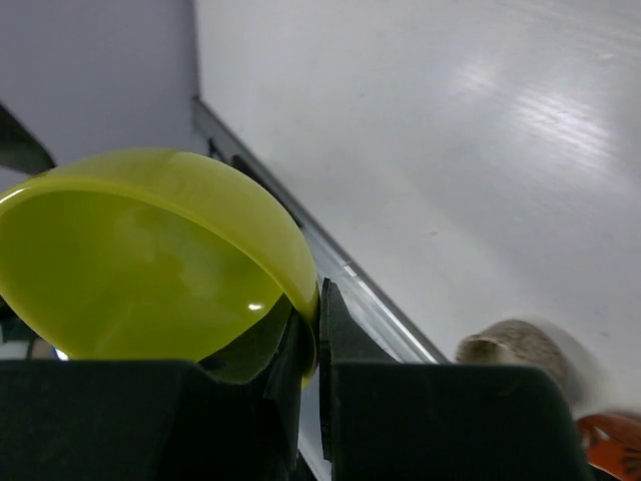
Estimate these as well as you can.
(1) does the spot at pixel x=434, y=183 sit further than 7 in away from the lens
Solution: yes
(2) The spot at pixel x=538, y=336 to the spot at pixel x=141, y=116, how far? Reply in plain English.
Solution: Going straight from the spot at pixel x=538, y=336 to the spot at pixel x=141, y=116 covers 28.7 in.
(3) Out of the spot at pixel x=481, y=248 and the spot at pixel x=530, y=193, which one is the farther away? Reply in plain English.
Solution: Of the spot at pixel x=481, y=248 and the spot at pixel x=530, y=193, the camera is farther from the spot at pixel x=481, y=248.
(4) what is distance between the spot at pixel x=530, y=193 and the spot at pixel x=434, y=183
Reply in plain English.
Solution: The distance of the spot at pixel x=530, y=193 from the spot at pixel x=434, y=183 is about 3.3 in.
